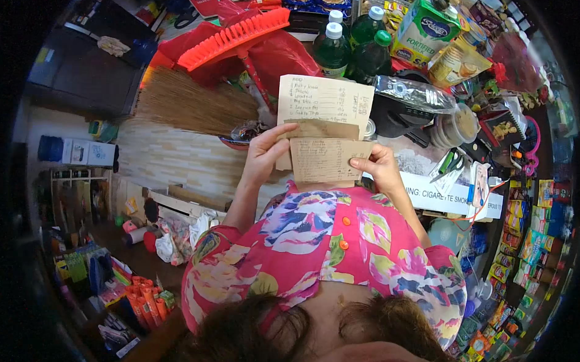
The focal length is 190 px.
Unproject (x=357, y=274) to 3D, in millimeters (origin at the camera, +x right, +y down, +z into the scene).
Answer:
(77, 110, 190)

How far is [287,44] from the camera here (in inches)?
14.00

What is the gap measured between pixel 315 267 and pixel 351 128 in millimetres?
208

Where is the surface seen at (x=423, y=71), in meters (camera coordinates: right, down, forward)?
(0.342, -0.284, 0.333)

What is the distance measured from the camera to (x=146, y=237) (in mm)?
974

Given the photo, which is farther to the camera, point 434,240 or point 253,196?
point 434,240

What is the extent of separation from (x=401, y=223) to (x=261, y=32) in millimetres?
461

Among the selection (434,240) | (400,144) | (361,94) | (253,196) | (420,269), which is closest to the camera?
(420,269)

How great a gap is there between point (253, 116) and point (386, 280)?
891 millimetres

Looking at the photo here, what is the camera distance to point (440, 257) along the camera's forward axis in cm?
23.6

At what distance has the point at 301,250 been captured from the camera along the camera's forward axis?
8.73 inches

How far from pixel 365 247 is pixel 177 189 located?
139.8 cm

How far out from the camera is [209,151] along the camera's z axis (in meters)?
1.38

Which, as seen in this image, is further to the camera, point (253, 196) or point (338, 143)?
point (253, 196)

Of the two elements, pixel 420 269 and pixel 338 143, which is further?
pixel 338 143

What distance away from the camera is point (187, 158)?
1.26 meters

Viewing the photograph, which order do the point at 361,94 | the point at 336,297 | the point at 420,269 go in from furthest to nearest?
the point at 361,94
the point at 420,269
the point at 336,297

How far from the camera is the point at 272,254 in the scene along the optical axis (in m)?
0.21

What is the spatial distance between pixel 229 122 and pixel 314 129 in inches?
24.91

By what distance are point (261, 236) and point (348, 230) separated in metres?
0.12

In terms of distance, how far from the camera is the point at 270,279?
0.18 meters

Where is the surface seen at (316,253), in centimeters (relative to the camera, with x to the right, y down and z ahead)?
(3.2, 9.0, 21.9)

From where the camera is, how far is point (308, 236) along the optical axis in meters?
0.24
